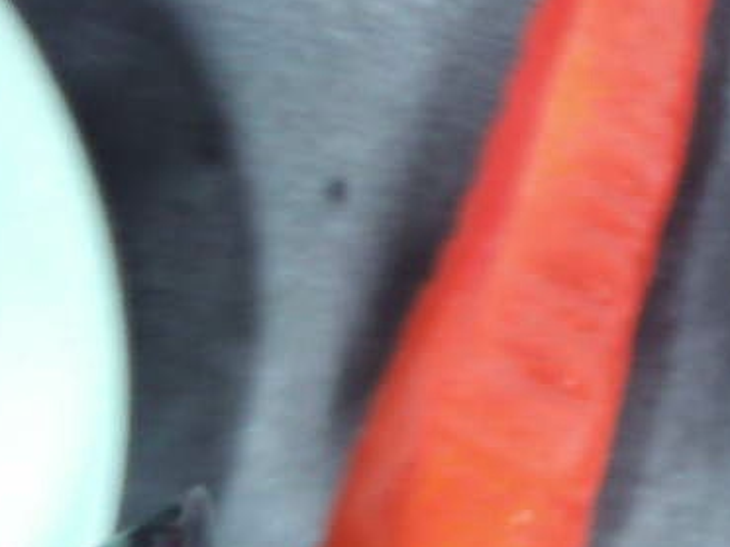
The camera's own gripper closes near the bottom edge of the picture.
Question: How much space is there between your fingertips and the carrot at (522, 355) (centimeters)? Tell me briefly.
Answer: 2.8 cm in a straight line.

